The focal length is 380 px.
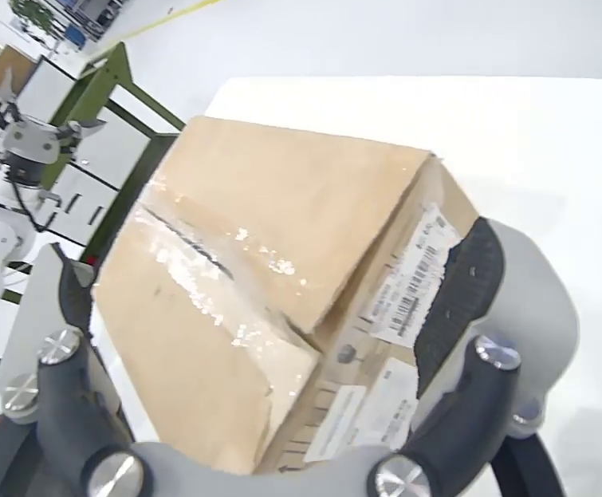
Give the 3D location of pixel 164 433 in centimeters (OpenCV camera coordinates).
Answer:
(-9.2, 12.3, 25.1)

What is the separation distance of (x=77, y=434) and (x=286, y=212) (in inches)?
8.01

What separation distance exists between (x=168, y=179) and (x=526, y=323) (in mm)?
383

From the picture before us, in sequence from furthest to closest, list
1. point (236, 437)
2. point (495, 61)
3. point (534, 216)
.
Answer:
point (495, 61), point (534, 216), point (236, 437)

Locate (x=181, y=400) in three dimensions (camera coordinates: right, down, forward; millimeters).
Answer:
(-81, 102, 252)

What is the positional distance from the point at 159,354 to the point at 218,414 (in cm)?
8.4

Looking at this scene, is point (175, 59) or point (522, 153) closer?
point (522, 153)

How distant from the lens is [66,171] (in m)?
1.673

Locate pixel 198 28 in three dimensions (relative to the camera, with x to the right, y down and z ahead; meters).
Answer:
(-0.906, -1.905, 3.085)

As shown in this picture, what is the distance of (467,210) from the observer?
0.785 ft

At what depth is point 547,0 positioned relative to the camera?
110.7cm

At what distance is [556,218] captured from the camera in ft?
0.999

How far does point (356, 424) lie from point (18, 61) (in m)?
1.922

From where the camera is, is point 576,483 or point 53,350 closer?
point 53,350

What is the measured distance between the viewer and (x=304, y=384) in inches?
8.02

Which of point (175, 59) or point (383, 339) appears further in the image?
point (175, 59)

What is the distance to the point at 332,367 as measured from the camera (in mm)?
208

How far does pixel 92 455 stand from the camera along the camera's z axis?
0.061 meters

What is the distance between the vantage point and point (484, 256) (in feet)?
0.303

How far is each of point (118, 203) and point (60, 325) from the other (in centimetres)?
135.0

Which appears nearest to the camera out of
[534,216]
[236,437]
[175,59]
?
[236,437]

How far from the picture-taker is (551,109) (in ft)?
1.105

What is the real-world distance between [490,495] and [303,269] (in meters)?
0.209
